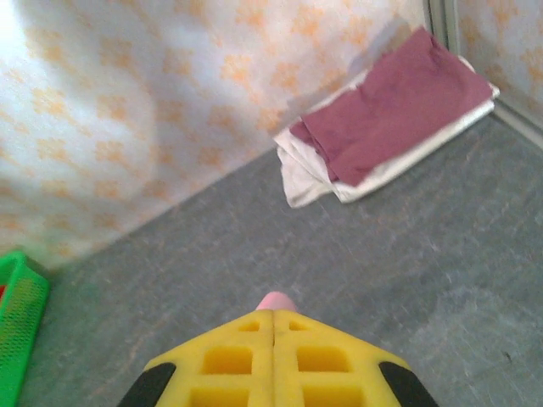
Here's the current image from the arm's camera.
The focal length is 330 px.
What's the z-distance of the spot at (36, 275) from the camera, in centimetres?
~71.5 cm
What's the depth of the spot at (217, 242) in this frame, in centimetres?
~58.0 cm
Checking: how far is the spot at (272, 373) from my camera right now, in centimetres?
~6.0 cm
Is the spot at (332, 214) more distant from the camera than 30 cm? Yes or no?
yes
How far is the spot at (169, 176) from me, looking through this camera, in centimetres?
~68.8 cm
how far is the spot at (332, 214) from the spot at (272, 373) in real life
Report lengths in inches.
~17.7 in
